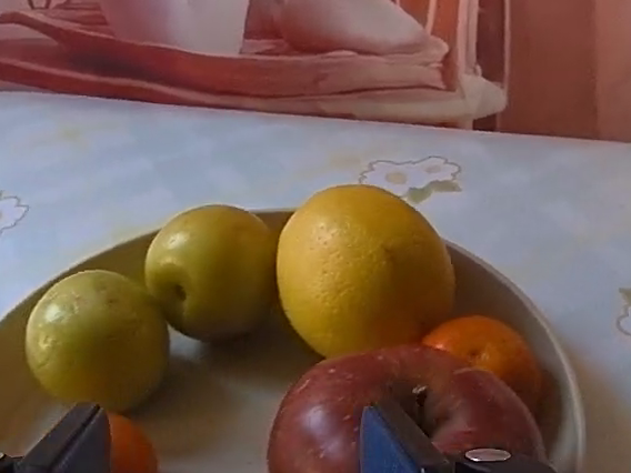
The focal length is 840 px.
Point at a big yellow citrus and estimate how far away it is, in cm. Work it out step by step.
Position in the image: (363, 270)
Endpoints: (277, 283), (447, 250)
Size in the image = sqrt((447 - 277)^2 + (283 - 250)^2) = 173 px
Real size: about 5.3 cm
Distance = focal length * real size / size in the image = 840 * 5.3 / 173 = 25.7 cm
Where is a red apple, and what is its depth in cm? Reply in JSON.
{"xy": [330, 448], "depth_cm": 17.7}
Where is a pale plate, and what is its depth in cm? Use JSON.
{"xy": [563, 370], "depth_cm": 22.1}
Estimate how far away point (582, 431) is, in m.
0.204
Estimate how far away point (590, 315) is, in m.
0.275
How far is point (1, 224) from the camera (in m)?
0.378
